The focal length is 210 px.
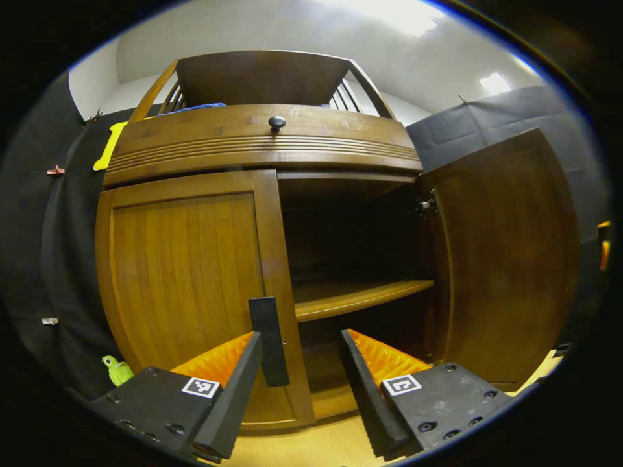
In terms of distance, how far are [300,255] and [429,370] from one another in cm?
58.6

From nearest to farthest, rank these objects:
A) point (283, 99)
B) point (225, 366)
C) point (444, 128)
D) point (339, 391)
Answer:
point (225, 366)
point (339, 391)
point (283, 99)
point (444, 128)

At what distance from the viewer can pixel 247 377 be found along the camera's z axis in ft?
0.301

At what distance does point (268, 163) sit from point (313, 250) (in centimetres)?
42.3

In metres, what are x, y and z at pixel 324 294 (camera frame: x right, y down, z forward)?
(0.028, 0.136, 0.396)

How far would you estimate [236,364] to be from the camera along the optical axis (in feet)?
0.313

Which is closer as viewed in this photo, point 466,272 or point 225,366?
point 225,366

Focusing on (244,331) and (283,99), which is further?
(283,99)

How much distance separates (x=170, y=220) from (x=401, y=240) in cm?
43.4

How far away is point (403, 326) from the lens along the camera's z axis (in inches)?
16.86

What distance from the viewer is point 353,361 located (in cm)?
10.0

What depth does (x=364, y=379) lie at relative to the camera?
0.250 ft

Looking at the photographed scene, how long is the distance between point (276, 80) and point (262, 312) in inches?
31.99

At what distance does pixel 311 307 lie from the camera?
302 millimetres

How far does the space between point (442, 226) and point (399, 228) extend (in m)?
0.124

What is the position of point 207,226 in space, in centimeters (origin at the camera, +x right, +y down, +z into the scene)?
(-13.0, -1.1, 23.9)

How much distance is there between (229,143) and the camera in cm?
26.4

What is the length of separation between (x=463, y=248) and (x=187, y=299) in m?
0.418

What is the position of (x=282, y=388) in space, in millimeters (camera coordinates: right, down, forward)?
(-36, 258, 223)

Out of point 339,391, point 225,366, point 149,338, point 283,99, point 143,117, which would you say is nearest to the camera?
point 225,366

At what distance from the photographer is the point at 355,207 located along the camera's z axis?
24.09 inches

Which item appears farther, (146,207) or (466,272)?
(466,272)

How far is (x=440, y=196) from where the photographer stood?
0.308 m
